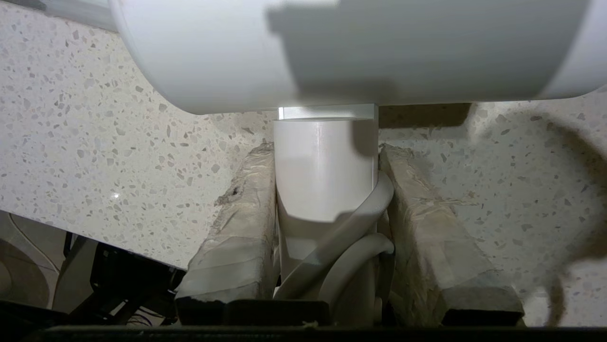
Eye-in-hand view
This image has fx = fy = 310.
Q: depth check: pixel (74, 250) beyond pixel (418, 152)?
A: yes
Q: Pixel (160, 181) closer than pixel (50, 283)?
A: yes
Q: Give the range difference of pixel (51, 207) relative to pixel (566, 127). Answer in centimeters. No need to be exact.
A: 5 centimetres
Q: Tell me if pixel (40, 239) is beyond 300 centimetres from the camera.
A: no
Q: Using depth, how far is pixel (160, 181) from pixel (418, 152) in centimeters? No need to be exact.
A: 15 centimetres
